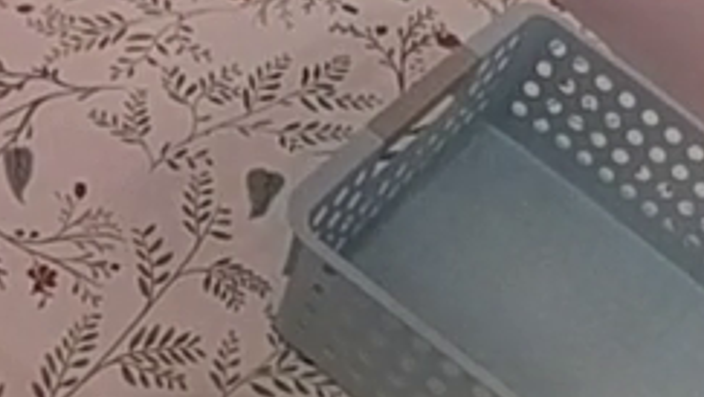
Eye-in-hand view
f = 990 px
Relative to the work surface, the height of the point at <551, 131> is 2.6 cm.
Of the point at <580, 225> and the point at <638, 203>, the point at <580, 225> is lower.
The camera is 37.1 cm above the work surface.
